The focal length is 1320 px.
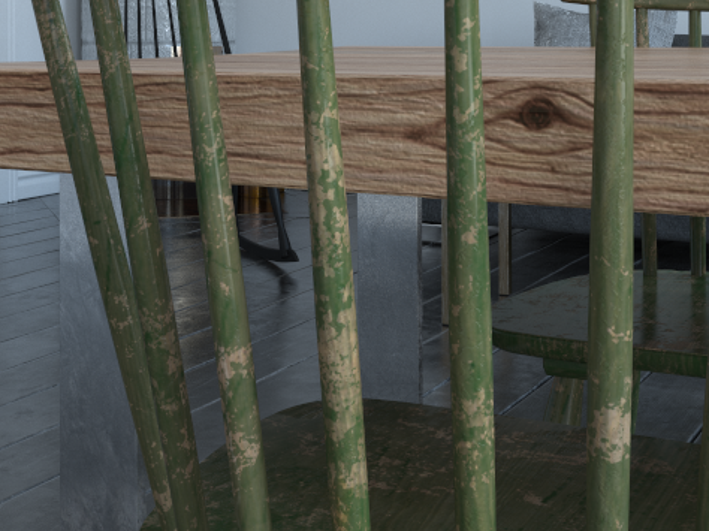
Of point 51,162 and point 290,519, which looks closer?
point 51,162

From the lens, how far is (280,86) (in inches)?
28.3

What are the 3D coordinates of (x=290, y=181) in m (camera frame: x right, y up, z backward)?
(-0.03, 0.05, -0.73)

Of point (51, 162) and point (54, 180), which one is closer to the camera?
point (51, 162)

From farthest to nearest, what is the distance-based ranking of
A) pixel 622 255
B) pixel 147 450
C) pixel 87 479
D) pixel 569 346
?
pixel 569 346 > pixel 87 479 > pixel 147 450 > pixel 622 255

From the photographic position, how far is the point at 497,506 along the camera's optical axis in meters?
0.88

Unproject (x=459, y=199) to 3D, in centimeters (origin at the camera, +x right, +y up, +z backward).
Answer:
(5, 3, -58)

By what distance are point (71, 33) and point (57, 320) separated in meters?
2.81

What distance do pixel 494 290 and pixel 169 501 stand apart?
10.2 feet

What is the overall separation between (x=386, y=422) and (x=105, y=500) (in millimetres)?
261

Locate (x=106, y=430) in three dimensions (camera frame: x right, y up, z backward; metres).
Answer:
(-0.21, -0.14, -1.13)

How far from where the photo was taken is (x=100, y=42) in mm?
653

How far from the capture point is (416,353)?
5.44ft

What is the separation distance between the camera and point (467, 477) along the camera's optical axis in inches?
24.7

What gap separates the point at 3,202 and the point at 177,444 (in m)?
5.03

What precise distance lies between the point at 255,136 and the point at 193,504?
198mm

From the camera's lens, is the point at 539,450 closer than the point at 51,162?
No

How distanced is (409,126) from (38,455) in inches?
71.1

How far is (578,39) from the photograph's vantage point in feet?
15.7

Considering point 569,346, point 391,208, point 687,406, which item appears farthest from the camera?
point 687,406

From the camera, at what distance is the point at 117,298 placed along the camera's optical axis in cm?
74

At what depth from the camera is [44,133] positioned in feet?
2.60

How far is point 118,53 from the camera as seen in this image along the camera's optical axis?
2.15ft
